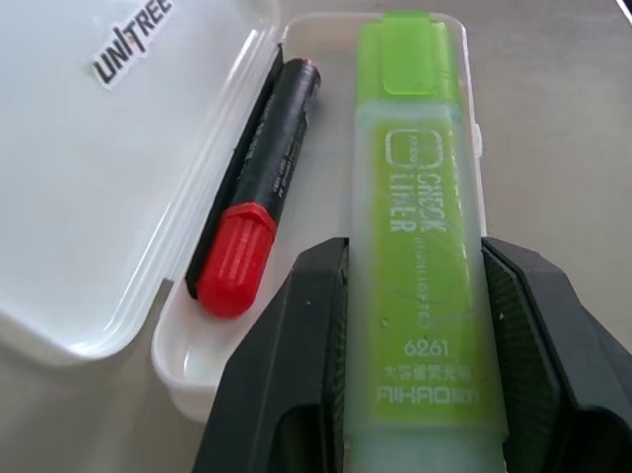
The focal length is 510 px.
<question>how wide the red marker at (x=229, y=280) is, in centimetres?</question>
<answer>It's about 1.7 centimetres across.</answer>
